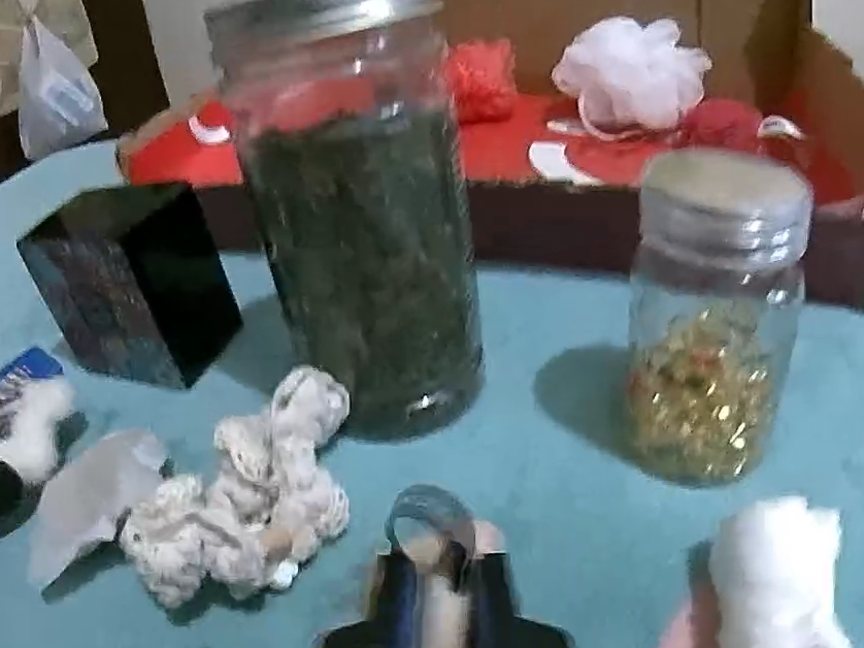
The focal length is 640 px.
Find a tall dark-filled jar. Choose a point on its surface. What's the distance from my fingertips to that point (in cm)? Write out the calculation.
Where the fingertips would meet: at (443, 588), depth ≈ 12.9 cm
Tall dark-filled jar: at (331, 68), depth ≈ 11.9 cm
Ahead = object depth - fingertip depth = 11.9 - 12.9 = -1.0 cm
Right of the fingertips ≈ -2.4 cm
Down from the fingertips ≈ -10.9 cm
Distance = √(ahead² + right² + down²) = √((-1.0)² + (-2.4)² + (-10.9)²) = 11.2 cm
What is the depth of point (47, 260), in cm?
19.9
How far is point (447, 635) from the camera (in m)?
0.111
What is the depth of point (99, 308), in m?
0.207
